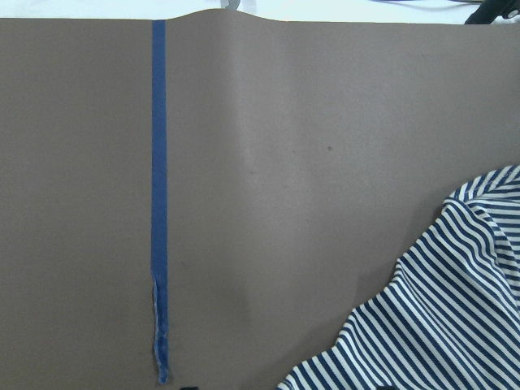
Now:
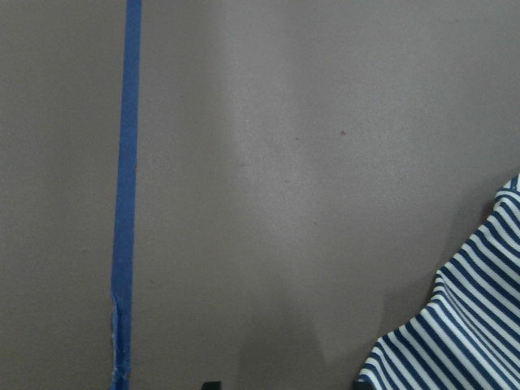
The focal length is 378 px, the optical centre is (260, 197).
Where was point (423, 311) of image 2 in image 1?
[386, 289]
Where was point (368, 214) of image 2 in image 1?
[347, 214]
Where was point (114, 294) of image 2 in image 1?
[154, 273]
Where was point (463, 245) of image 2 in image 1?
[417, 240]
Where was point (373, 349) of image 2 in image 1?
[349, 317]
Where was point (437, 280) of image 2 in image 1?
[397, 266]
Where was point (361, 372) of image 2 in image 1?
[340, 333]
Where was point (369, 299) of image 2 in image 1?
[346, 278]
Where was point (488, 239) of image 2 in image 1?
[436, 236]
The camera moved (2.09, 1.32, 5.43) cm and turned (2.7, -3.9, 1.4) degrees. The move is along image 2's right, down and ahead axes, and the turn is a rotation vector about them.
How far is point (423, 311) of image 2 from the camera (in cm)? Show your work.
Match in image 1: (386, 289)
Lens distortion: small
Corrected for the turn = (386, 289) rotated by (-2.7, 3.9, -1.4) degrees = (420, 307)
Parallax in y = 307 - 311 = -4 px, too small to triangulate
Estimated depth ≈ 17.0 cm
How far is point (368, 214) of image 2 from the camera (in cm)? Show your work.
Match in image 1: (347, 214)
Lens distortion: small
Corrected for the turn = (347, 214) rotated by (-2.7, 3.9, -1.4) degrees = (376, 230)
Parallax in y = 230 - 214 = 16 px
Pixels from centre = 230 - 197 = 33 px
Depth = (focal length × move down - pixels from centre × move ahead) / parallax = (378 × 1.32 - 33 × 5.43) / 16 = (498.96 - 179.19) / 16 = 319.77 / 16 = 20.0 cm
